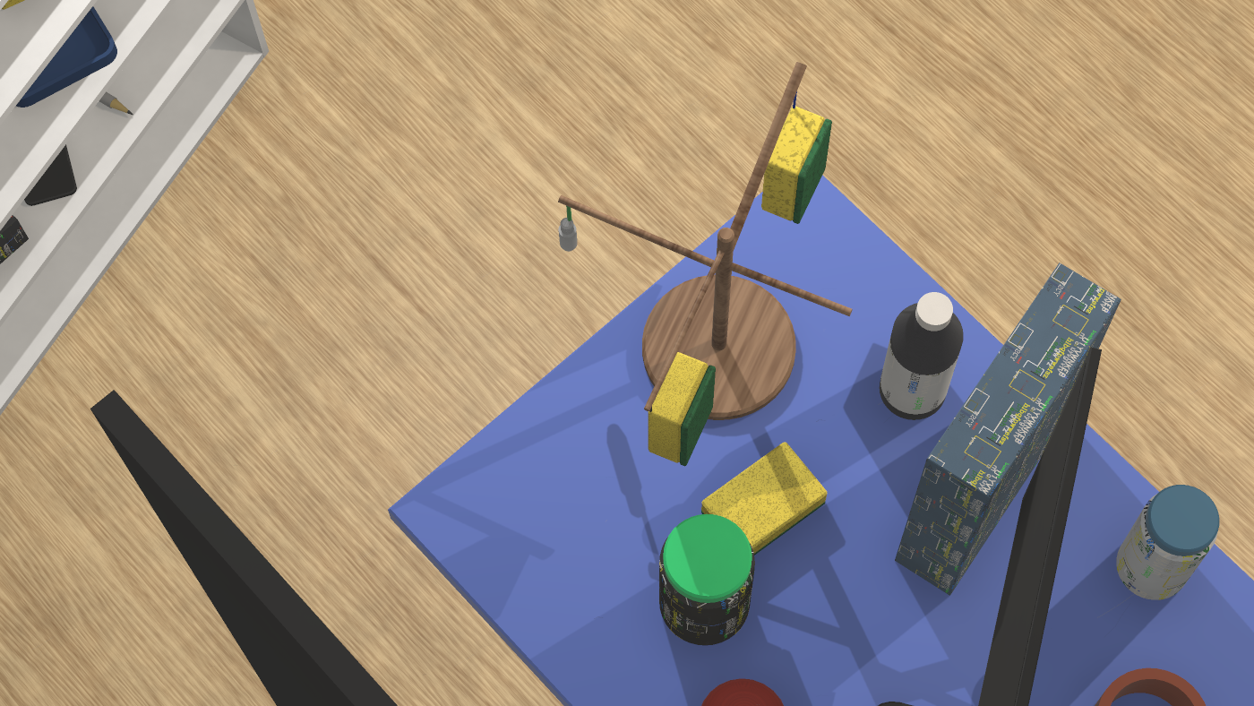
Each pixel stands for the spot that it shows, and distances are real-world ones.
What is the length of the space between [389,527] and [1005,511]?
1.161 metres

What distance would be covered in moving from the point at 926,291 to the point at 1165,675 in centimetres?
41.8

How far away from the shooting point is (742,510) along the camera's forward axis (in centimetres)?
206.6

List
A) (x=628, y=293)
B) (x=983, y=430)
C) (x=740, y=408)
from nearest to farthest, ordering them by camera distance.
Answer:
1. (x=983, y=430)
2. (x=740, y=408)
3. (x=628, y=293)

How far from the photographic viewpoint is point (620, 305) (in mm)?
3165

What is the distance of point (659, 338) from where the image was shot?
2.144 meters

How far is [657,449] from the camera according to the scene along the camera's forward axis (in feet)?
6.479

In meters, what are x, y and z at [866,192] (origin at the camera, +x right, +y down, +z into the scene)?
(0.327, -0.220, 3.224)

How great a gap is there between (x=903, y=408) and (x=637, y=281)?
1.108 m

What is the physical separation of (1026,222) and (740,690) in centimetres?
139.2

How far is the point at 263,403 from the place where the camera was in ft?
10.229

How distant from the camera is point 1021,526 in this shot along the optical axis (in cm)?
187.6

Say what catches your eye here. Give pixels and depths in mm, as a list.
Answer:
- sponge (796, 164): 1990 mm
- jar (706, 579): 1926 mm

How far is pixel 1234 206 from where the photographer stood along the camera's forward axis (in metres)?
3.209

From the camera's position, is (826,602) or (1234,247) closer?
(826,602)

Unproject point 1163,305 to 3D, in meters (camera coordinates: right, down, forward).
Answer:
(0.717, -0.063, 3.155)

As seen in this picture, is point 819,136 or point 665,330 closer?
point 819,136

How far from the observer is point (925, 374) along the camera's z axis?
6.639ft
